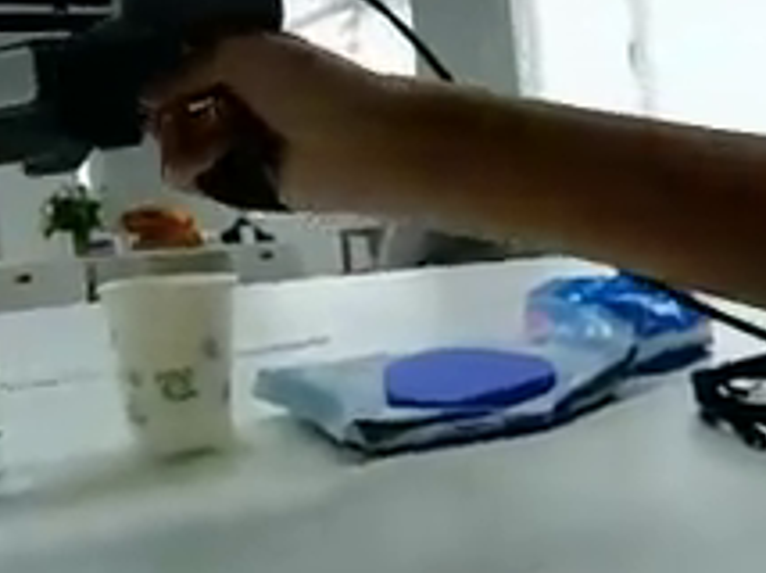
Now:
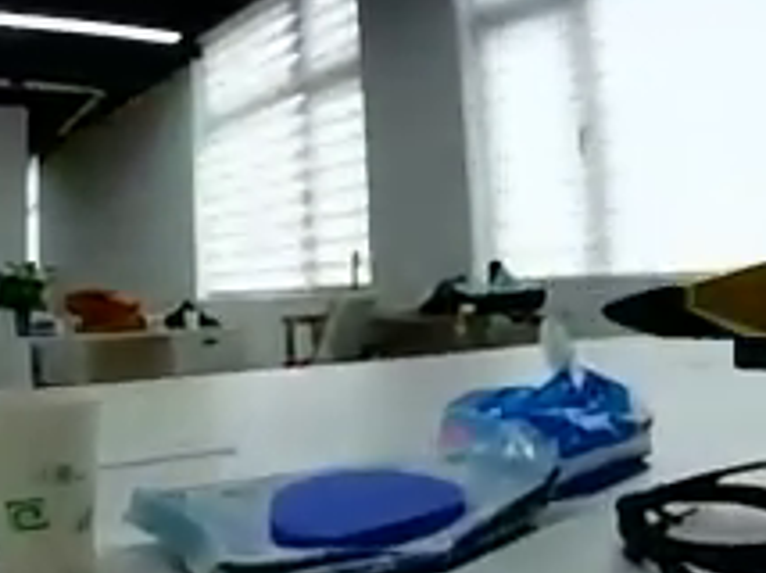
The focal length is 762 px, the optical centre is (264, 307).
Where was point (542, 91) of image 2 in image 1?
[590, 7]
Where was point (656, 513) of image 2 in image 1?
[725, 387]
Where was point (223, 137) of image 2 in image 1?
hidden
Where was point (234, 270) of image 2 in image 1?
hidden
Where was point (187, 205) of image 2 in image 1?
hidden
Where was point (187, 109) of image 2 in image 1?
hidden
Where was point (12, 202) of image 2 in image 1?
hidden
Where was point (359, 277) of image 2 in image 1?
hidden
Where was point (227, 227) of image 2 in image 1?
hidden
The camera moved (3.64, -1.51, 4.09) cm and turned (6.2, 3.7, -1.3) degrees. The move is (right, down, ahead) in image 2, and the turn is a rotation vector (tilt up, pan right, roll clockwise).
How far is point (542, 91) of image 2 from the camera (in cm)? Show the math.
Same point in image 1: (590, 7)
Lens distortion: too large to triangulate
Estimated depth ≈ 289.4 cm
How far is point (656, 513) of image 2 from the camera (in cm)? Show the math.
Same point in image 1: (725, 387)
Lens distortion: too large to triangulate
Estimated depth ≈ 36.0 cm
